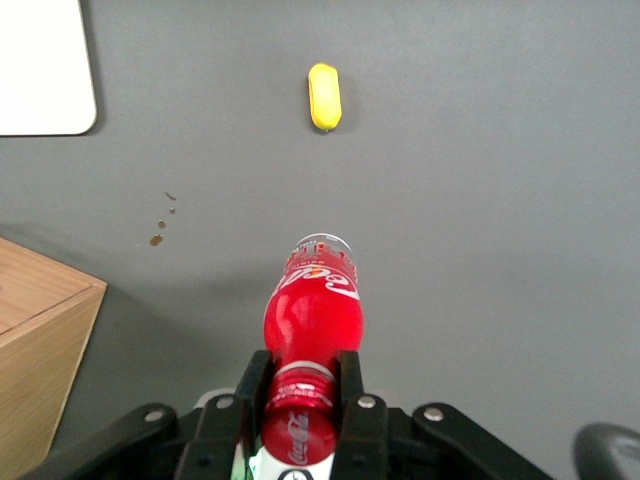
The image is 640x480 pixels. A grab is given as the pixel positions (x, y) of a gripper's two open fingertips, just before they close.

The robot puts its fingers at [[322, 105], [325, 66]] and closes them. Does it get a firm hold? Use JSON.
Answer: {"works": false, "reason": "finger_hits_object"}

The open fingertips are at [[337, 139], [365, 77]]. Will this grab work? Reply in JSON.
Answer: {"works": false, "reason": "slips"}

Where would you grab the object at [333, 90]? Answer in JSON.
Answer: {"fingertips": [[304, 101], [346, 96]]}

